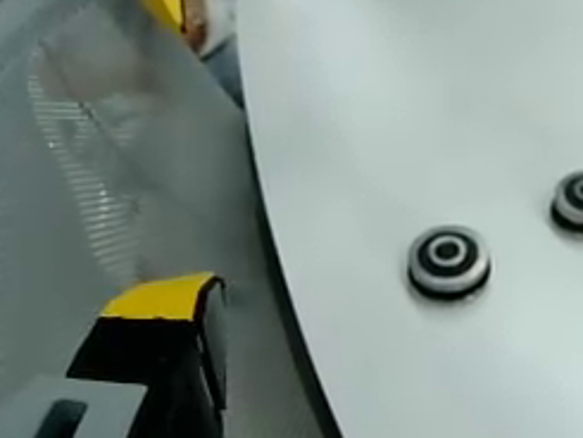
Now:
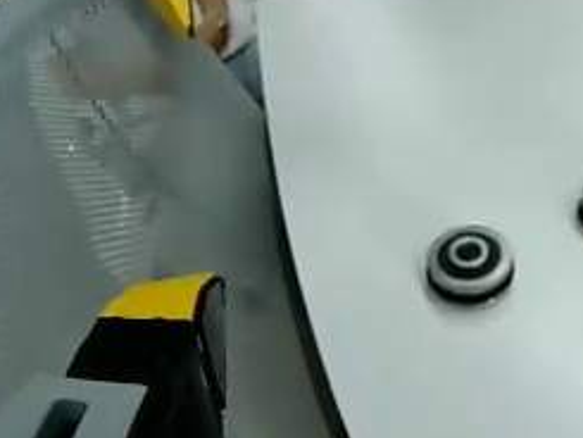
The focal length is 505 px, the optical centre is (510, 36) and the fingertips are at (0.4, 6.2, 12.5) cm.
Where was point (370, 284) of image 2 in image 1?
[353, 282]
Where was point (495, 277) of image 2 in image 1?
[473, 275]
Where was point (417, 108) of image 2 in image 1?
[392, 105]
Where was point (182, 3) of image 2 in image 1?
[173, 2]
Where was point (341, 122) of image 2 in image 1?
[319, 121]
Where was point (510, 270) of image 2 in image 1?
[487, 268]
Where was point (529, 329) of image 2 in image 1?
[506, 326]
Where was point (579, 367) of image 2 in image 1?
[555, 361]
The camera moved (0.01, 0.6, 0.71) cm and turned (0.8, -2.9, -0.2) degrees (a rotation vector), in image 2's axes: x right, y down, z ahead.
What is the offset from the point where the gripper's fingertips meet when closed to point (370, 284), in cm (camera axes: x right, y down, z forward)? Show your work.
In image 1: (353, 282)
Lens distortion: too large to triangulate
Depth by eye ≈ 22.7 cm
Right of the camera ≈ -7.1 cm
Down from the camera ≈ 12.6 cm
From the fingertips = (right, down, depth) − fingertips = (-7.1, 12.6, 22.7) − (0.4, 6.2, 12.5) = (-7.5, 6.4, 10.2) cm
If I closed now, would that point be between the fingertips? no
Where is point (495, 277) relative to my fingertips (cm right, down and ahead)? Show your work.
In image 1: (473, 275)
Lens distortion: too large to triangulate
Depth by eye ≈ 21.4 cm
Right of the camera ≈ -0.7 cm
Down from the camera ≈ 11.1 cm
From the fingertips = (right, down, depth) − fingertips = (-0.7, 11.1, 21.4) − (0.4, 6.2, 12.5) = (-1.1, 4.9, 8.9) cm
If I closed now, would that point be between the fingertips? no
